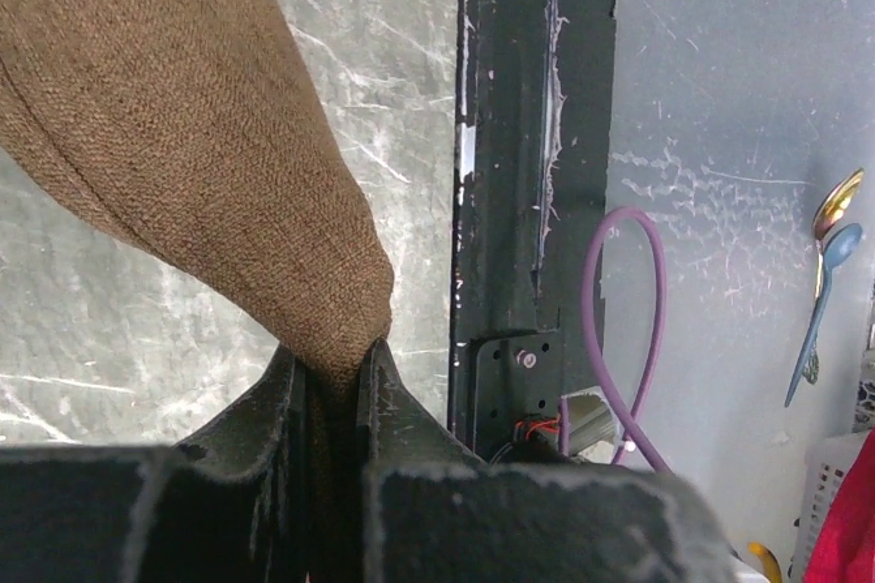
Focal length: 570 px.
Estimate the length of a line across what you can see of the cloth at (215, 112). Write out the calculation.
True size ≈ 6.6 cm
Edges: (60, 203), (303, 61)
Size in the image = √((303 - 60)² + (203 - 61)²) = 281 px
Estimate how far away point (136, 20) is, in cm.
11.9
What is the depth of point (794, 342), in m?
0.516
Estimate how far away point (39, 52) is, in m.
0.116
